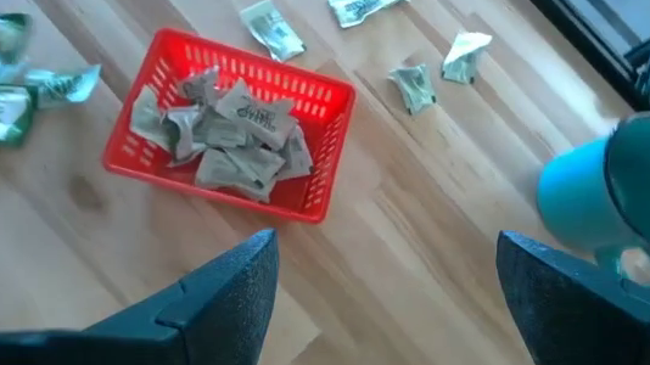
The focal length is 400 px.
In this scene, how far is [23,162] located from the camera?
0.318 meters

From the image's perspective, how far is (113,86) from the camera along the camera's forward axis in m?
0.341

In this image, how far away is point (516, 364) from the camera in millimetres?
335

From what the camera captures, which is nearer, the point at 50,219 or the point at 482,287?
the point at 50,219

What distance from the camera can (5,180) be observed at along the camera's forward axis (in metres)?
0.313

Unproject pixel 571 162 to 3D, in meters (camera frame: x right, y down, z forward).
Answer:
(0.220, -0.018, 0.336)

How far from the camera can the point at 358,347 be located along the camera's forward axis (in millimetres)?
321

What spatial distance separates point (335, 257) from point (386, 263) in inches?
1.77

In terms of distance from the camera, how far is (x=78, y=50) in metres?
0.344

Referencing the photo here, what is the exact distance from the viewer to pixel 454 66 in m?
0.393

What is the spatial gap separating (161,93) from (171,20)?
9.1 centimetres

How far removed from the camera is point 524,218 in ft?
1.209

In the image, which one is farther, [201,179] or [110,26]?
[110,26]

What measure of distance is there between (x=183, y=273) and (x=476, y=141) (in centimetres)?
28.9

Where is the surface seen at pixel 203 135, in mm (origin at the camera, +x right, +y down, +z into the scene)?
(-98, -38, 331)

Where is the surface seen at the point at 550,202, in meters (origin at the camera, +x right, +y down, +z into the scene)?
(0.211, 0.019, 0.353)

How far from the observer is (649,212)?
33.9 cm

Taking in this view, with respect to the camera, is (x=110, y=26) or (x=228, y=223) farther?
(x=110, y=26)

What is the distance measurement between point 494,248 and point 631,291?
31.2 cm

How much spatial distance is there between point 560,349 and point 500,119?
354 mm

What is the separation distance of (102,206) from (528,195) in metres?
0.376
